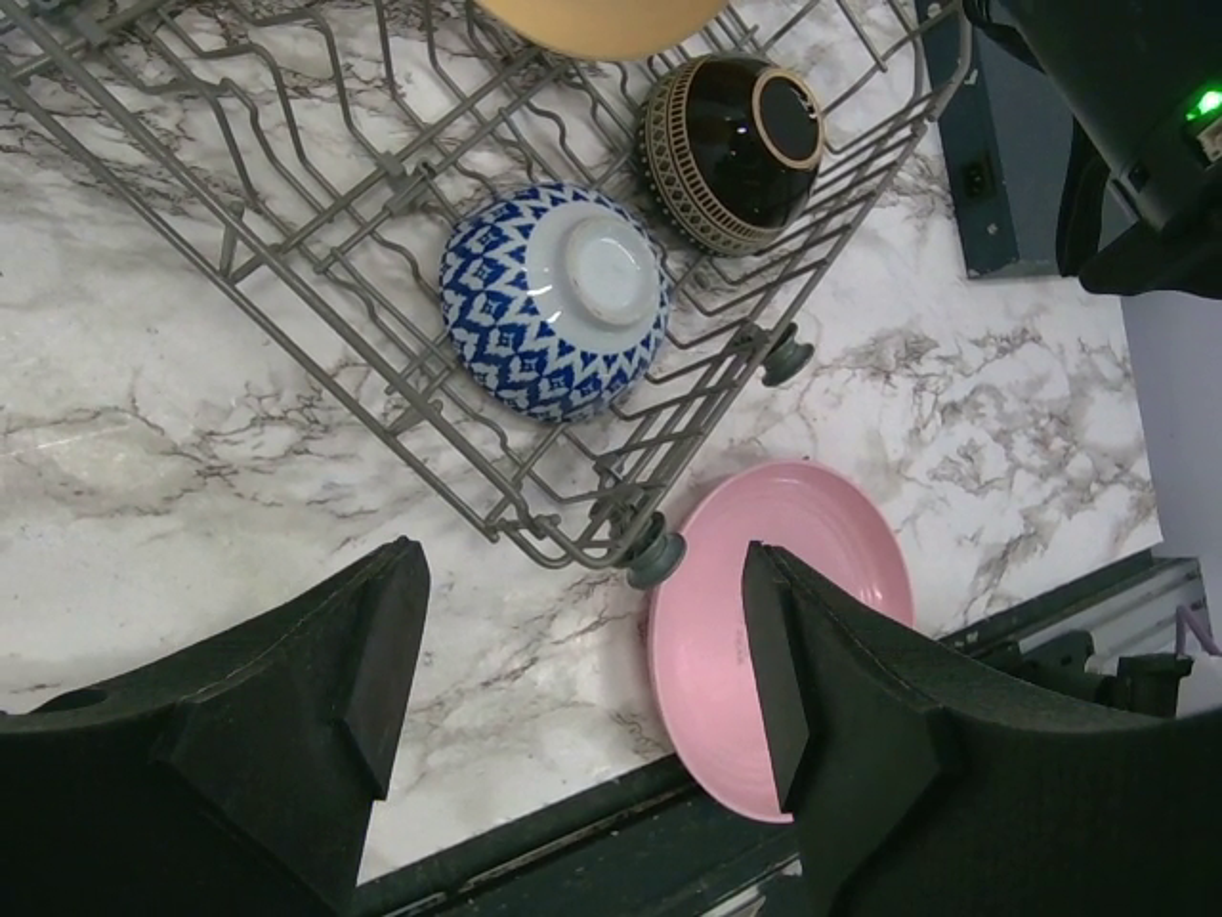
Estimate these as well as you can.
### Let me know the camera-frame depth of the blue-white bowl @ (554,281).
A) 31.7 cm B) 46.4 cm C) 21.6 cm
A)

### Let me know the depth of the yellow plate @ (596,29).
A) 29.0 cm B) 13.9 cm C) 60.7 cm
A)

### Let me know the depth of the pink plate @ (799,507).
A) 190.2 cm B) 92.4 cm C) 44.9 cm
C)

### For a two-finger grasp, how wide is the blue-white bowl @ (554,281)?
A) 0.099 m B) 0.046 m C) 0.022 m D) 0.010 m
A)

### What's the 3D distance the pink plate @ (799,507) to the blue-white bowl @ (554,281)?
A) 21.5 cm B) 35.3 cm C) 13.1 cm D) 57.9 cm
A)

